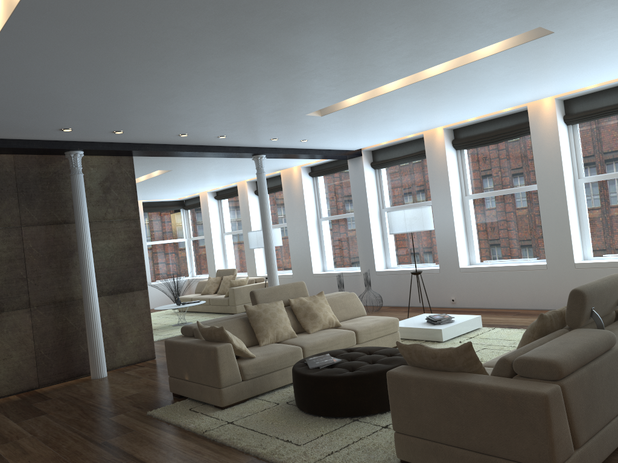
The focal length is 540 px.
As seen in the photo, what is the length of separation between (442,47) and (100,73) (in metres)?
2.93

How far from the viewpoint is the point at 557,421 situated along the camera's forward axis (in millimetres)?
2608

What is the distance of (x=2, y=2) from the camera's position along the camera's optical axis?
3318 millimetres

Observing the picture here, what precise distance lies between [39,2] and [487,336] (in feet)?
18.6

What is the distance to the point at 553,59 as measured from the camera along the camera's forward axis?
5546mm

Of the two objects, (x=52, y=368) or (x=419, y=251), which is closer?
(x=52, y=368)

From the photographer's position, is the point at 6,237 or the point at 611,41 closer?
the point at 611,41

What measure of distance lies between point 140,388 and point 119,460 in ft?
6.99

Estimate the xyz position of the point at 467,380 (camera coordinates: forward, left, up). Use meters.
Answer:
(2.91, -0.86, -0.81)

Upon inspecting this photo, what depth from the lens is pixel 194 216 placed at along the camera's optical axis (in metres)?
15.8

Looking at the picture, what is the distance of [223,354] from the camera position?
4803mm

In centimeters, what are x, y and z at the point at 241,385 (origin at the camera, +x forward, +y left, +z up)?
(490, 62, -141)

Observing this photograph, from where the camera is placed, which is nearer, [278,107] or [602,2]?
[602,2]

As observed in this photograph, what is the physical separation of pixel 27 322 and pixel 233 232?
7920 millimetres

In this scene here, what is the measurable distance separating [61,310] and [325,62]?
462 cm

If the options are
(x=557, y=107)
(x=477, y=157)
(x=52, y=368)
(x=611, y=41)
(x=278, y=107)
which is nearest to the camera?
(x=611, y=41)

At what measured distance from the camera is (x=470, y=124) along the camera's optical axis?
877 cm

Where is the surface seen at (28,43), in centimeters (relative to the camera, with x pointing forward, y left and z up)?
(365, 191, 128)

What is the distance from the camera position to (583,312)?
3.38m

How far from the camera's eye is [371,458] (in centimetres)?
340

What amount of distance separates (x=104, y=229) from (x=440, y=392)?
221 inches

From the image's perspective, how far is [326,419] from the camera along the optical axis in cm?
420

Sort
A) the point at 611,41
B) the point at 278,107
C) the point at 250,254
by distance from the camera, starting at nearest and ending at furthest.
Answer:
the point at 611,41, the point at 278,107, the point at 250,254
